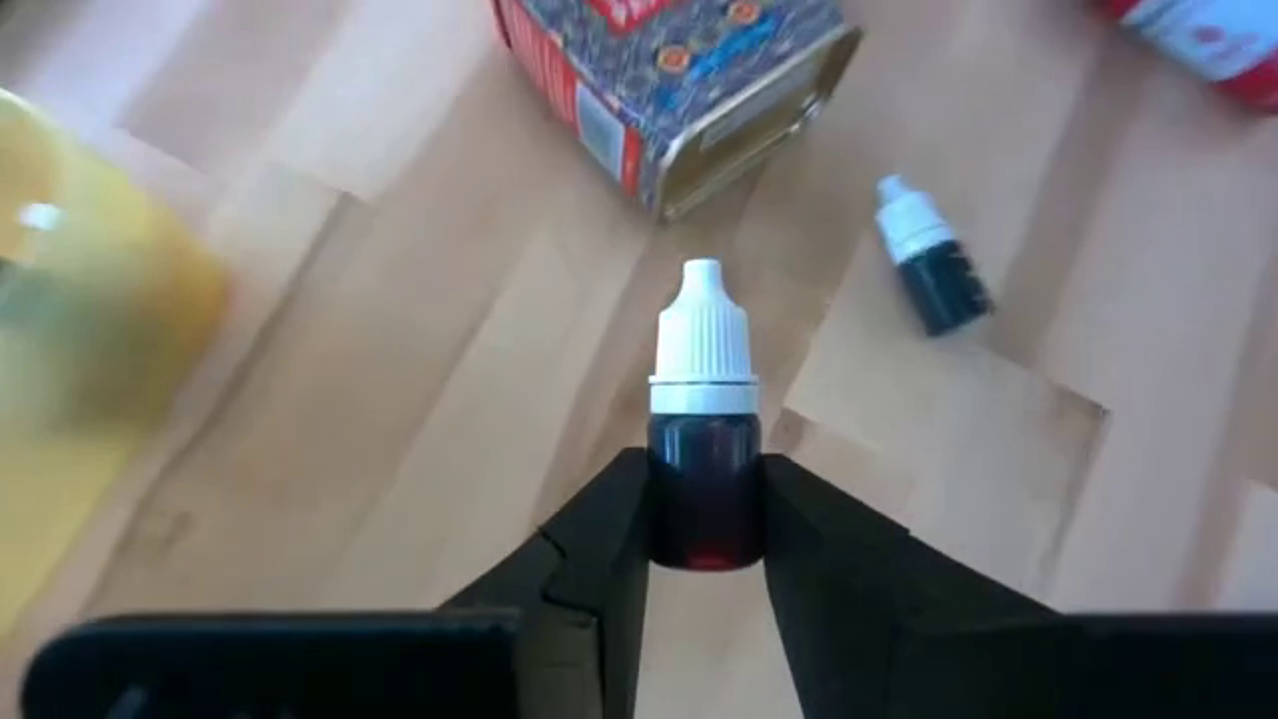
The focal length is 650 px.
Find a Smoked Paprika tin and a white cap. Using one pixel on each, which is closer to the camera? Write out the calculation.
Smoked Paprika tin: at (669, 80), depth ~ 15.7 cm
White cap: at (703, 342), depth ~ 9.8 cm
Depths: 9.8 < 15.7
Closer to the camera: white cap
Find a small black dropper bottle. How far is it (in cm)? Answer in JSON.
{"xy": [929, 260], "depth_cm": 17.9}
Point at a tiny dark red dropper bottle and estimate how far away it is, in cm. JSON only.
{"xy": [703, 432], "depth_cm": 9.7}
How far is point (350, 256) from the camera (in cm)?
19.1
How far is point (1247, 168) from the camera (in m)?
0.21
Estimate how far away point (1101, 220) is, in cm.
20.1
